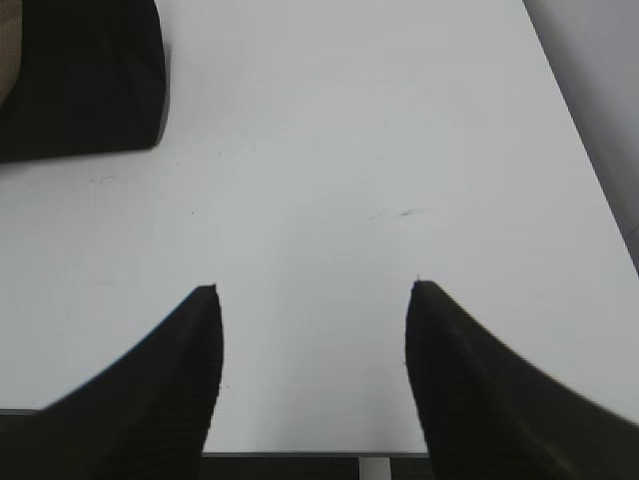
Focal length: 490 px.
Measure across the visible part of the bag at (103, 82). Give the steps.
True span ≈ 12.7 cm
Opposite edges: (16, 82), (168, 82)
Span in the image = 168 - 16 = 152 px
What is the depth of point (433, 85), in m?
0.484
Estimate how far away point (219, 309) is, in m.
0.115
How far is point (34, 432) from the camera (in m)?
0.065
